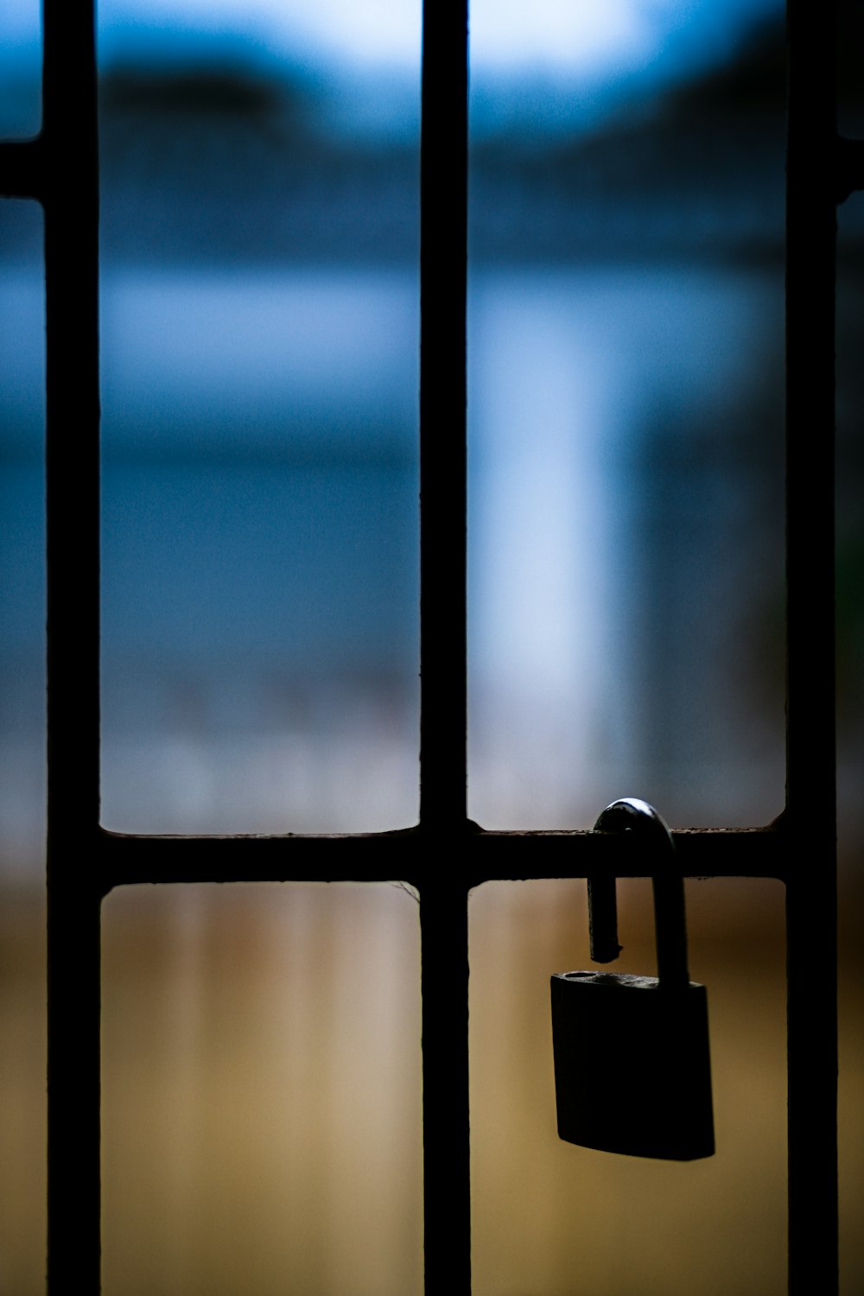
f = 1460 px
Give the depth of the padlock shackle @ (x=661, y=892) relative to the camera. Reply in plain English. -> Roughly 34.9 cm from the viewpoint.
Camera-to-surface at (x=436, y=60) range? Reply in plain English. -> 39.2 cm or so.
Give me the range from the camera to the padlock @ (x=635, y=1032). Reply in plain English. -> Roughly 34.6 cm from the viewpoint.
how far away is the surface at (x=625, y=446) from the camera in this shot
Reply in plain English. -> Looks like 43.2 cm.
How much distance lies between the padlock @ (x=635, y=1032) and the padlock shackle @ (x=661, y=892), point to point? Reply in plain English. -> roughly 3.3 cm
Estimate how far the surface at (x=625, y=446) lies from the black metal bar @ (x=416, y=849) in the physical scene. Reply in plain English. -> Just about 13.5 cm.
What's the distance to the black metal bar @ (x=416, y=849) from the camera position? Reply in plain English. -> Approximately 39.5 cm.
